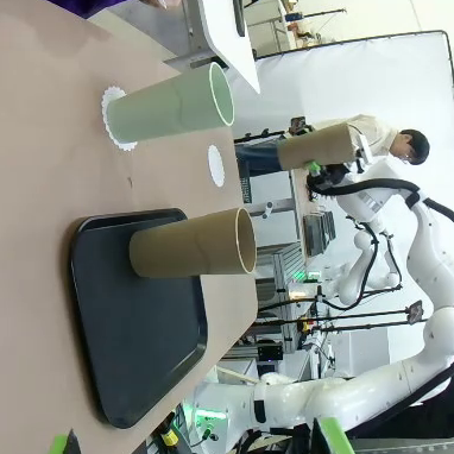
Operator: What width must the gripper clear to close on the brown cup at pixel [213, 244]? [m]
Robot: 0.071 m
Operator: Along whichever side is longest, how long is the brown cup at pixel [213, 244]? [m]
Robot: 0.171 m
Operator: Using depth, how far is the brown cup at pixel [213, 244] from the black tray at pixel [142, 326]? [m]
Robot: 0.163 m
